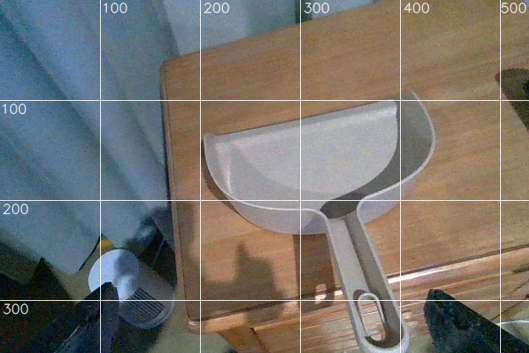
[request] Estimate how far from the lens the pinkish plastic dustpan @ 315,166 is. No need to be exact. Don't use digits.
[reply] forty-two centimetres
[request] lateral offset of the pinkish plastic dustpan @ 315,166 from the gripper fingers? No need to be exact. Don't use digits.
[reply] eight centimetres to the right
